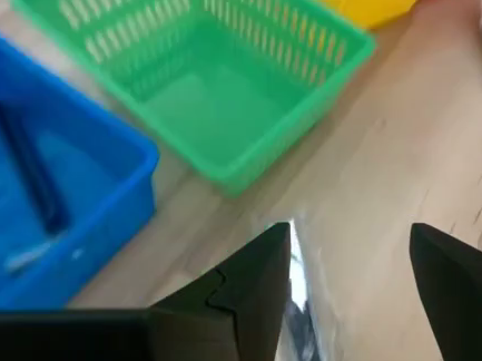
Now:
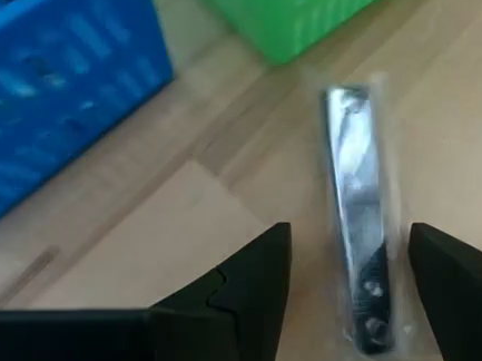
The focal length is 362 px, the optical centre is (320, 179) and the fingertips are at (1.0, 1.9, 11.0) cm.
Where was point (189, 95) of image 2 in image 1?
[169, 223]
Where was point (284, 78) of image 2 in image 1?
[234, 205]
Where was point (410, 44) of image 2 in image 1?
[316, 175]
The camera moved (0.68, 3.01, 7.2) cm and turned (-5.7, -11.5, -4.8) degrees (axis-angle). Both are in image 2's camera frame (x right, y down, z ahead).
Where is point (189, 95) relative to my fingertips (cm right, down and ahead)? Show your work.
Match in image 1: (169, 223)
Lens distortion: small
With the camera's turn undone = (169, 223) rotated by (5.7, 11.5, 4.8) degrees = (248, 176)
Shift in y = 176 - 95 = 81 px
Pixels from centre = 176 - 179 = -3 px
Depth = (focal length × move down - pixels from centre × move ahead) / shift = (362 × 3.01 - (-3) × 7.2) / 81 = (1089.62 - (-21.6)) / 81 = 1111.22 / 81 = 13.7 cm
Right of the camera = (x - centre x) × depth / focal length = (189 - 320) × 13.7 / 362 = -5.0 cm
Down from the camera = (y - centre y) × depth / focal length = (95 - 179) × 13.7 / 362 = -3.2 cm
From the fingertips = (right, down, depth) - fingertips = (-5.0, -3.2, 13.7) - (1.0, 1.9, 11.0) = (-6.0, -5.1, 2.7) cm
Would closing now pinch that exact spot? no
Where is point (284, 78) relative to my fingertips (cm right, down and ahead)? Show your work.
Match in image 1: (234, 205)
Lens distortion: small
With the camera's turn undone = (234, 205) rotated by (5.7, 11.5, 4.8) degrees = (308, 165)
Shift in y = 165 - 78 = 87 px
Pixels from centre = 165 - 179 = -14 px
Depth = (focal length × move down - pixels from centre × move ahead) / shift = (362 × 3.01 - (-14) × 7.2) / 87 = (1089.62 - (-100.8)) / 87 = 1190.42 / 87 = 13.7 cm
Right of the camera = (x - centre x) × depth / focal length = (284 - 320) × 13.7 / 362 = -1.4 cm
Down from the camera = (y - centre y) × depth / focal length = (78 - 179) × 13.7 / 362 = -3.8 cm
From the fingertips = (right, down, depth) - fingertips = (-1.4, -3.8, 13.7) - (1.0, 1.9, 11.0) = (-2.4, -5.7, 2.7) cm
Would closing now pinch that exact spot? no
